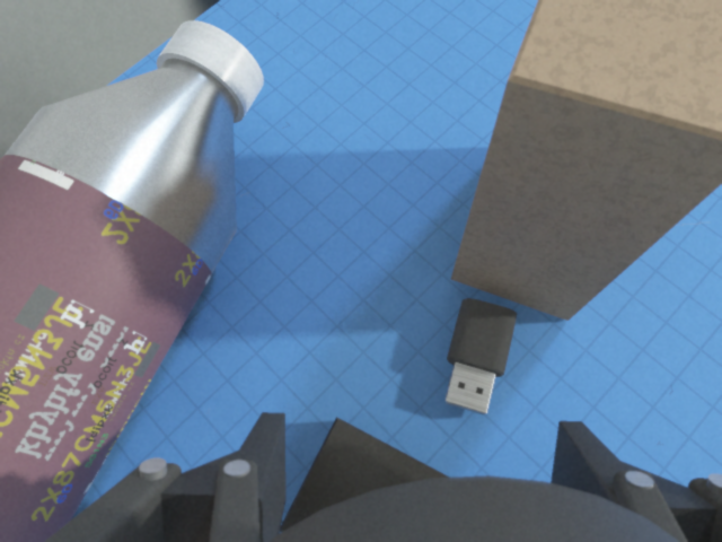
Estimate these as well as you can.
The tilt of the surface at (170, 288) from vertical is 13°.
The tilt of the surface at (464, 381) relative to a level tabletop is 0°.
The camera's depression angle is 69°.
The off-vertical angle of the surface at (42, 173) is 89°.
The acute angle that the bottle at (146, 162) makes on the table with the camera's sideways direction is 66°.
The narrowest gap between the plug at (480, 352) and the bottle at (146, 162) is 72 millimetres.
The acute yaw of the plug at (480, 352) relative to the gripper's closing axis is 74°.
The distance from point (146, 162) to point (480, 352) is 103 millimetres.
